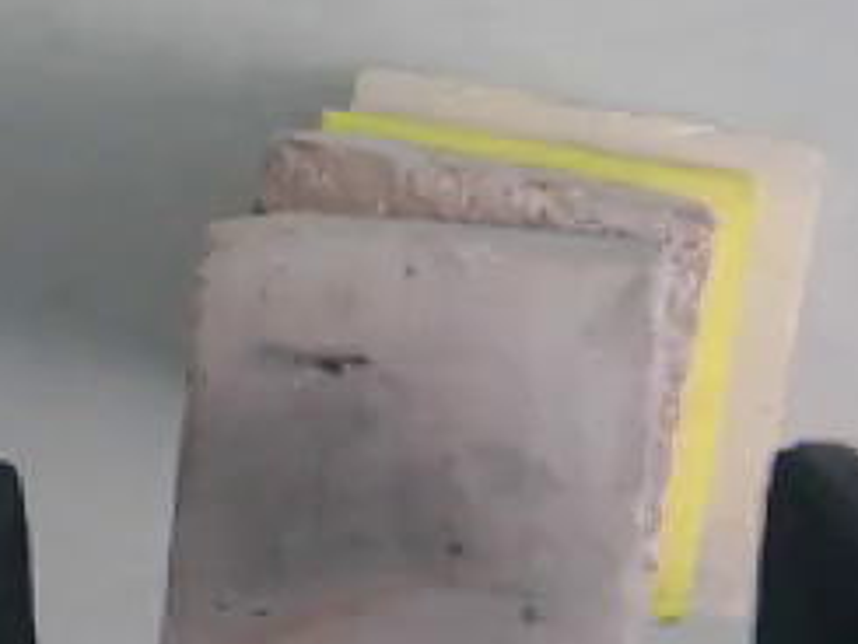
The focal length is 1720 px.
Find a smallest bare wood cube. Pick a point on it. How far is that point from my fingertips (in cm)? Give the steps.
Where the fingertips would meet: at (395, 586), depth ≈ 12.0 cm
Smallest bare wood cube: at (414, 474), depth ≈ 14.3 cm
Ahead = object depth - fingertip depth = 14.3 - 12.0 = 2.3 cm
Right of the fingertips ≈ 0.2 cm
Down from the fingertips ≈ -0.3 cm
Straight-line distance = √(ahead² + right² + down²) = √(2.3² + 0.2² + (-0.3)²) = 2.3 cm
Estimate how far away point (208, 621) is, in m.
0.147
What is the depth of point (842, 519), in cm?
10.0
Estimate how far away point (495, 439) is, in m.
0.141
